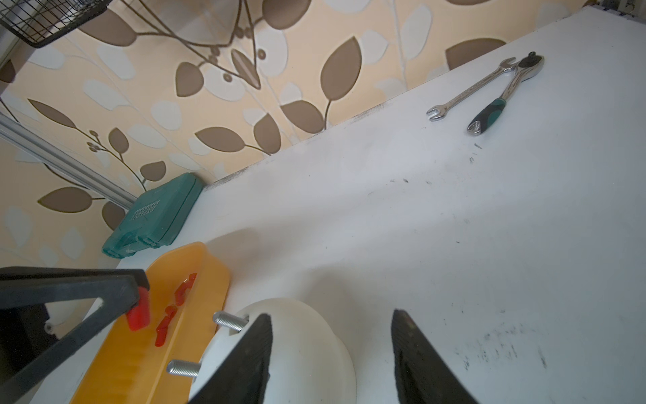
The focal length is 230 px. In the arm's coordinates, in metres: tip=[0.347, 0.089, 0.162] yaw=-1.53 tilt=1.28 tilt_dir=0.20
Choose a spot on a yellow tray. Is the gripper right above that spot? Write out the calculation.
Yellow tray: pixel (126, 376)
Going straight down, the gripper lands at: (415, 381)
Gap right in the image ≈ -0.412 m
Gap up in the image ≈ 0.025 m
Image right, in the arm's axes = (cos(yaw), sin(yaw)) = (cos(-1.53), sin(-1.53)) = (0.041, -0.999)
Image up, in the arm's axes = (-sin(yaw), cos(yaw)) = (0.999, 0.041)
Move = gap right · image right + gap up · image up = -0.412 · (0.041, -0.999) + 0.025 · (0.999, 0.041) = (0.008, 0.413) m
Target = tip + move = (0.347, 0.089) + (0.008, 0.413) = (0.355, 0.502) m
Distance to move = √(0.008² + 0.413²) = 0.413 m
Lined up (within 0.02 m)? 0.413 ≥ 0.02, so no
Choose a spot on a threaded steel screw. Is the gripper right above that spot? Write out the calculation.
Threaded steel screw: pixel (227, 320)
Going straight down, the gripper lands at: (415, 381)
Gap right in the image ≈ -0.099 m
Gap up in the image ≈ 0.024 m
Image right, in the arm's axes = (cos(yaw), sin(yaw)) = (cos(-1.53), sin(-1.53)) = (0.041, -0.999)
Image up, in the arm's axes = (-sin(yaw), cos(yaw)) = (0.999, 0.041)
Move = gap right · image right + gap up · image up = -0.099 · (0.041, -0.999) + 0.024 · (0.999, 0.041) = (0.020, 0.100) m
Target = tip + move = (0.347, 0.089) + (0.020, 0.100) = (0.367, 0.189) m
Distance to move = √(0.020² + 0.100²) = 0.102 m
Lined up (within 0.02 m)? 0.102 ≥ 0.02, so no
